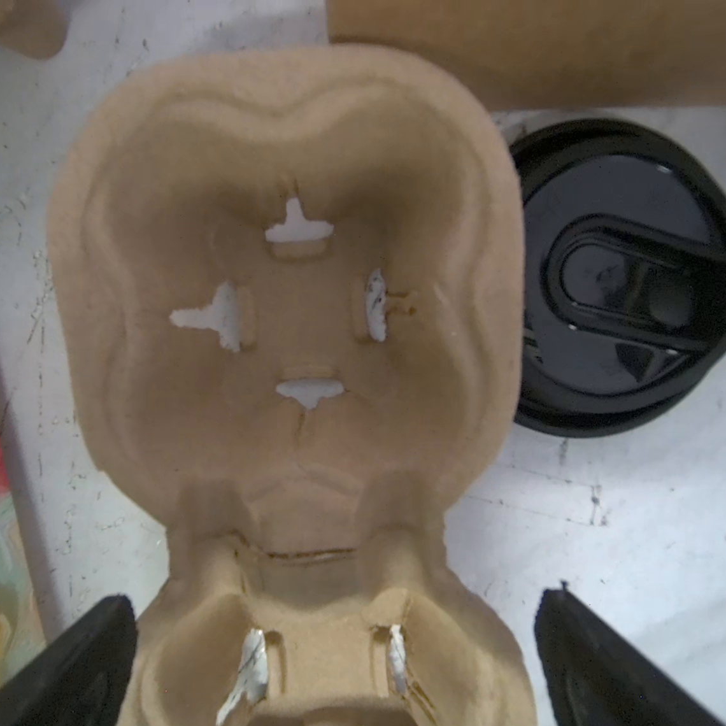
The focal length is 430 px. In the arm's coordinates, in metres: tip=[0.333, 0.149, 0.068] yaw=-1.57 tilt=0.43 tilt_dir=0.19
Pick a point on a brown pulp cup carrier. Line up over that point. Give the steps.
Brown pulp cup carrier: pixel (289, 166)
Spot straight below the gripper: (329, 588)
Gap right in the picture: about -0.010 m
Gap up in the picture: about 0.097 m
Picture right, in the arm's axes = (cos(yaw), sin(yaw)) = (cos(-1.57), sin(-1.57)) = (0.001, -1.000)
Picture up, in the arm's axes = (-sin(yaw), cos(yaw)) = (1.000, 0.001)
Move = gap right * picture right + gap up * picture up = -0.010 * (0.001, -1.000) + 0.097 * (1.000, 0.001) = (0.097, 0.010) m
Goal = tip + move = (0.333, 0.149) + (0.097, 0.010) = (0.430, 0.159) m
Length of the move = sqrt(0.097^2 + 0.010^2) = 0.098 m
Lined up already (within 0.02 m)? 0.098 >= 0.02, so no
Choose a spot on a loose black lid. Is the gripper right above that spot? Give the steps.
Loose black lid: pixel (633, 277)
Spot straight below the gripper: (329, 588)
Gap right in the picture: about 0.084 m
Gap up in the picture: about 0.073 m
Picture right, in the arm's axes = (cos(yaw), sin(yaw)) = (cos(-1.57), sin(-1.57)) = (0.001, -1.000)
Picture up, in the arm's axes = (-sin(yaw), cos(yaw)) = (1.000, 0.001)
Move = gap right * picture right + gap up * picture up = 0.084 * (0.001, -1.000) + 0.073 * (1.000, 0.001) = (0.073, -0.084) m
Goal = tip + move = (0.333, 0.149) + (0.073, -0.084) = (0.406, 0.065) m
Length of the move = sqrt(0.073^2 + (-0.084)^2) = 0.111 m
Lined up (within 0.02 m)? 0.111 >= 0.02, so no
